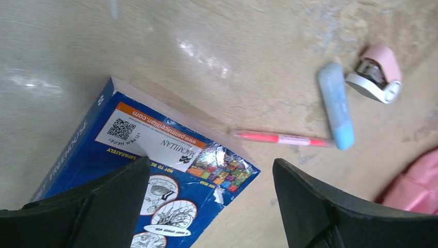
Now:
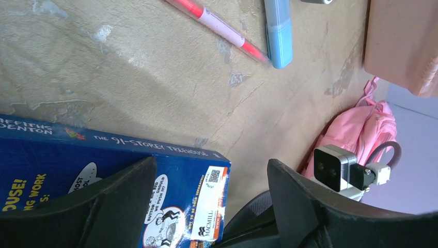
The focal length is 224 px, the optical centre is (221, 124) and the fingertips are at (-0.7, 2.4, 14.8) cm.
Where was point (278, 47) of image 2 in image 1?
[340, 138]
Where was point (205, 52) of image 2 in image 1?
[279, 153]
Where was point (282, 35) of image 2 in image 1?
[344, 131]
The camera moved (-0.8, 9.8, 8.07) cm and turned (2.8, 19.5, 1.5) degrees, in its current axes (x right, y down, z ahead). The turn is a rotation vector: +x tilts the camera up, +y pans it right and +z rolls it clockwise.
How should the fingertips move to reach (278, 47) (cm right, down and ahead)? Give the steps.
Match in image 1: (340, 138)
Lens distortion: small
With the camera's turn undone = (340, 138) rotated by (-2.8, -19.5, -1.5) degrees = (255, 145)
Disparity in y = 145 − 47 = 98 px
Pixels from centre = 145 − 124 = 21 px
Depth = (focal length × move down − pixels from centre × move ahead) / disparity = (224 × 9.8 − 21 × 8.07) / 98 = (2195.2 − 169.47) / 98 = 2025.73 / 98 = 20.7 cm
Right of the camera = (x − centre x) × depth / focal length = (278 − 221) × 20.7 / 224 = 5.3 cm
Down from the camera = (y − centre y) × depth / focal length = (47 − 124) × 20.7 / 224 = -7.1 cm
From the fingertips = (right, down, depth) − fingertips = (5.3, -7.1, 20.7) − (-0.7, 2.4, 14.8) = (6.0, -9.5, 5.9) cm
Between the fingers? no
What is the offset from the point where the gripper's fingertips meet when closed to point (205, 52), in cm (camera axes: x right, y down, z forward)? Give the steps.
Match in image 1: (279, 153)
Lens distortion: small
With the camera's turn undone = (279, 153) rotated by (-2.8, -19.5, -1.5) degrees = (202, 163)
Disparity in y = 163 − 52 = 111 px
Pixels from centre = 163 − 124 = 39 px
Depth = (focal length × move down − pixels from centre × move ahead) / disparity = (224 × 9.8 − 39 × 8.07) / 111 = (2195.2 − 314.73) / 111 = 1880.47 / 111 = 16.9 cm
Right of the camera = (x − centre x) × depth / focal length = (205 − 221) × 16.9 / 224 = -1.2 cm
Down from the camera = (y − centre y) × depth / focal length = (52 − 124) × 16.9 / 224 = -5.4 cm
From the fingertips = (right, down, depth) − fingertips = (-1.2, -5.4, 16.9) − (-0.7, 2.4, 14.8) = (-0.5, -7.8, 2.1) cm
Between the fingers? no
